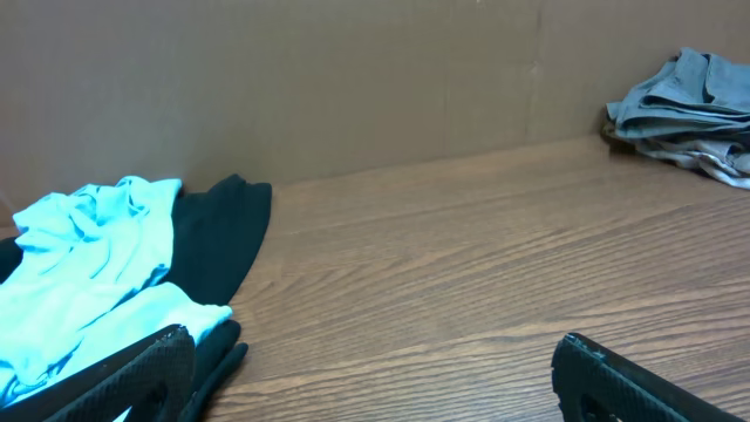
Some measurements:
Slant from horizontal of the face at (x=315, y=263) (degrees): 0
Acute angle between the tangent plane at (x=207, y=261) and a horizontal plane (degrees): 16
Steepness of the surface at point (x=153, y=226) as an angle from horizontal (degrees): 8
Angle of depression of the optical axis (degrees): 29
